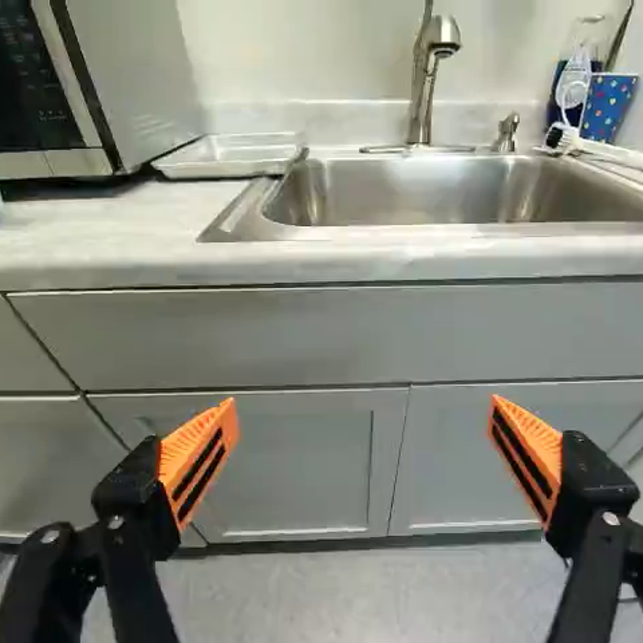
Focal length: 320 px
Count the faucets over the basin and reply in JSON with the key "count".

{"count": 1}

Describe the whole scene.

A kitchen counter with a stainless steel sink runs above a row of grey cabinets. A microwave and a shallow tray sit to the left, while a cup and a few other items stand at the right. Two orange-tipped gripper fingers reach in from the bottom of the view.

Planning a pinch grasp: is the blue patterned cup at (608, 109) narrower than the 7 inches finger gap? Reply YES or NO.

YES

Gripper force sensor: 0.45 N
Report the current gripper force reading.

The gripper force reading is 0.45 N.

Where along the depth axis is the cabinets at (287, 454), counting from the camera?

around 21.0 inches

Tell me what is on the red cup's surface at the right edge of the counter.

The cup is blue, with small colourful spots.

